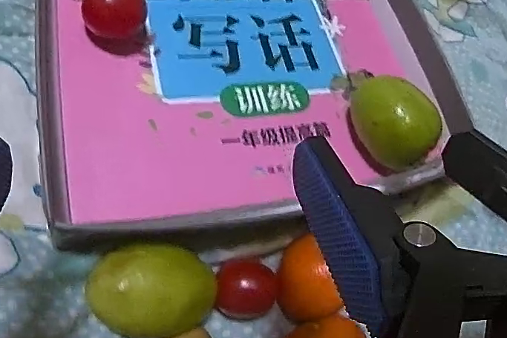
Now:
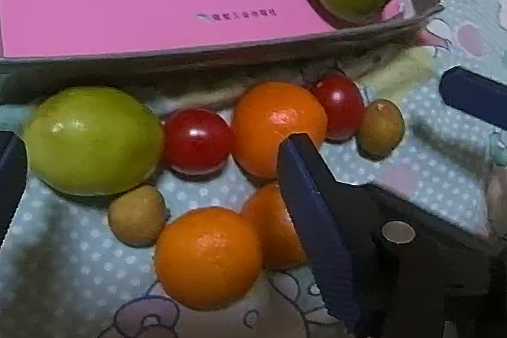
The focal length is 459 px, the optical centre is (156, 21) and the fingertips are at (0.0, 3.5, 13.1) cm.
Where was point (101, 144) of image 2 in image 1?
[162, 302]
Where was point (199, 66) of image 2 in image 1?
[253, 222]
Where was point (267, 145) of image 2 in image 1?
[309, 292]
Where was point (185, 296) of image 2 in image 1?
out of view
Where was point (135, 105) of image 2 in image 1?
[191, 258]
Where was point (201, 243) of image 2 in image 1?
out of view
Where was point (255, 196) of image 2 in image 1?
[294, 332]
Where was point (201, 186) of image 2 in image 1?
[246, 324]
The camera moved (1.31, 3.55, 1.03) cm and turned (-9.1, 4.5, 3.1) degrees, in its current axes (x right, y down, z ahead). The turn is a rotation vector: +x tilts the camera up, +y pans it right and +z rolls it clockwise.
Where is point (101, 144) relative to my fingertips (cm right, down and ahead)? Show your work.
Match in image 1: (162, 302)
Lens distortion: too large to triangulate
Depth ≈ 14.4 cm
Right of the camera ≈ -1.8 cm
Down from the camera ≈ 4.0 cm
From the fingertips = (right, down, depth) - fingertips = (-1.8, 4.0, 14.4) - (0.0, 3.5, 13.1) = (-1.8, 0.5, 1.3) cm
Between the fingers? maybe
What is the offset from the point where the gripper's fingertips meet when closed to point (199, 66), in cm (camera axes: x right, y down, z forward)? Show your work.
Match in image 1: (253, 222)
Lens distortion: too large to triangulate
Depth ≈ 17.6 cm
Right of the camera = (x - centre x) × depth / focal length = (199 - 156) × 17.6 / 459 = 1.6 cm
Down from the camera = (y - centre y) × depth / focal length = (66 - 21) × 17.6 / 459 = 1.7 cm
From the fingertips = (right, down, depth) - fingertips = (1.6, 1.7, 17.6) - (0.0, 3.5, 13.1) = (1.6, -1.8, 4.5) cm
Between the fingers? no
